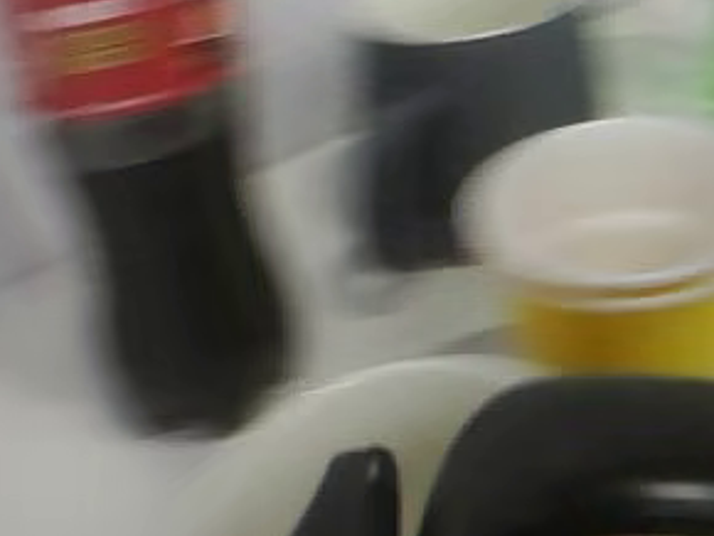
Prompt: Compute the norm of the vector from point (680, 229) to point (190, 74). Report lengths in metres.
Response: Close to 0.132 m.

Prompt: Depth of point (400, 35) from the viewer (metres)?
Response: That's 0.397 m.

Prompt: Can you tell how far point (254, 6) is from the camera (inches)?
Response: Looks like 18.5 in.

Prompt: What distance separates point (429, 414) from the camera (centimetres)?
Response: The depth is 25.3 cm.

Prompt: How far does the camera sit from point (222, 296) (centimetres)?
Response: Its depth is about 34.8 cm.

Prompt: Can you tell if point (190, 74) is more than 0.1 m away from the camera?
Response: Yes

